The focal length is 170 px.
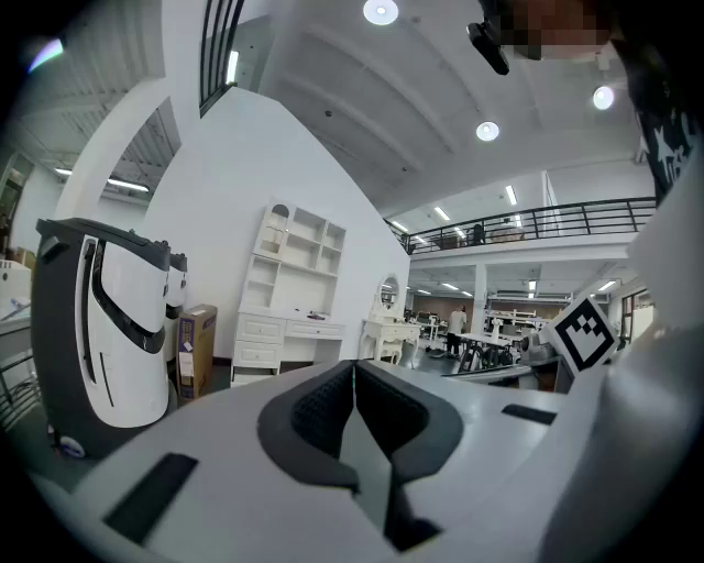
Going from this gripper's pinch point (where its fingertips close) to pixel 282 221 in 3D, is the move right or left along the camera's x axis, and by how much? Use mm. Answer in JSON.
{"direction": "left", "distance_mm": 779}

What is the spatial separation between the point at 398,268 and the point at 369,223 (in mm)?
1007

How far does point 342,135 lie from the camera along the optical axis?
414.5 cm

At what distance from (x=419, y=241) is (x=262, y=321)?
5.434 metres

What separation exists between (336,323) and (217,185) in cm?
203.6

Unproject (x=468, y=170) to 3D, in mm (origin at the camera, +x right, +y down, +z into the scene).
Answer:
(3452, -3403, 3895)

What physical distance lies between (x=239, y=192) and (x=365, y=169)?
5.078 meters

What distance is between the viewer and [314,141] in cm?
206.2

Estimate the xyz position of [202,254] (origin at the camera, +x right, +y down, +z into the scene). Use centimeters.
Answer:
(-155.1, -29.5, 135.8)

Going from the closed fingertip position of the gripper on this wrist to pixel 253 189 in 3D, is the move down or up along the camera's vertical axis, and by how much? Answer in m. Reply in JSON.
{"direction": "up", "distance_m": 1.155}

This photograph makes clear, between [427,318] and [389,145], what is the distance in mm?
6194

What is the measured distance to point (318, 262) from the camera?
1899mm

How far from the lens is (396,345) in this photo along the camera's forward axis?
8.095 feet

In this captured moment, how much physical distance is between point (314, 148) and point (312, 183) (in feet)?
2.071

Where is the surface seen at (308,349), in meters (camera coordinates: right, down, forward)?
(-0.590, 0.862, 2.048)

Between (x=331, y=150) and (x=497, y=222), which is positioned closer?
(x=497, y=222)

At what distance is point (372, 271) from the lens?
104.26 inches

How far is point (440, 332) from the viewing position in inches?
220.05

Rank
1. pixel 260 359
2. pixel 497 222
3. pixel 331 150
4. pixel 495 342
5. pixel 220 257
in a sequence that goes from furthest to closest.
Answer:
pixel 331 150
pixel 497 222
pixel 495 342
pixel 220 257
pixel 260 359

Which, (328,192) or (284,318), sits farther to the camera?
(328,192)

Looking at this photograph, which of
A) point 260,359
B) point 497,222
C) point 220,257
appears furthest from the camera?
point 497,222

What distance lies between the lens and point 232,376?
1045 millimetres

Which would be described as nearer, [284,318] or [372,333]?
[284,318]

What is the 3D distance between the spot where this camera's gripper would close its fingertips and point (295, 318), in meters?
1.411

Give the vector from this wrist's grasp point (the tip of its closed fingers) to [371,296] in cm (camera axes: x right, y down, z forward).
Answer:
(26.9, 15.8, 252.0)

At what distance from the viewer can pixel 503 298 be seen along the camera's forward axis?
11.334ft

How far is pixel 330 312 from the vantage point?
1.995 metres
